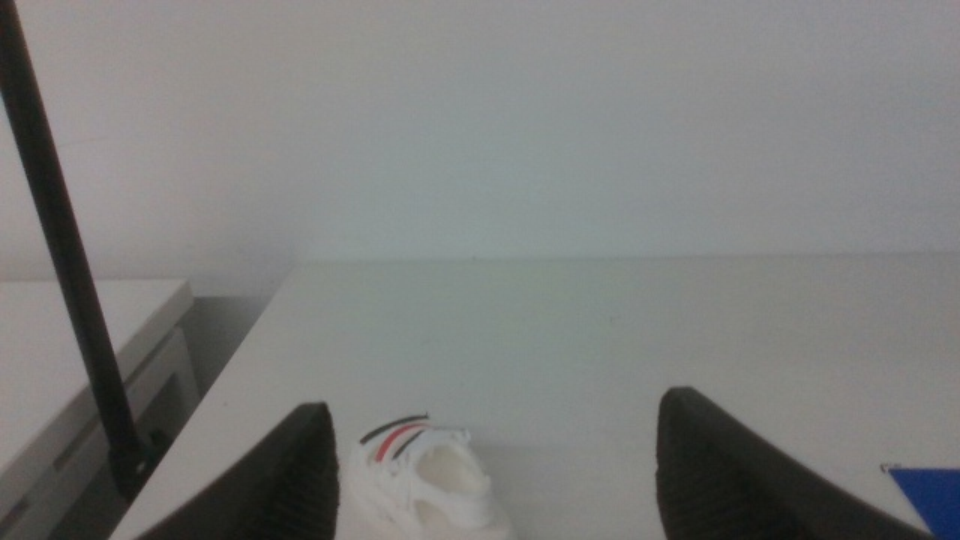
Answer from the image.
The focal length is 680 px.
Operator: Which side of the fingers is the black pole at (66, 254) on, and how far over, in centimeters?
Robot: 26.5 centimeters to the left.
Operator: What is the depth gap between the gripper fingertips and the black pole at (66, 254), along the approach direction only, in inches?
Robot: Roughly 12.1 inches.
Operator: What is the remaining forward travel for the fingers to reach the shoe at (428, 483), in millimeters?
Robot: Roughly 162 millimeters.
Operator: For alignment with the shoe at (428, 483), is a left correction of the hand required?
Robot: Yes.
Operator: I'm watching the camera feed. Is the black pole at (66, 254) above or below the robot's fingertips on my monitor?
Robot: Above.
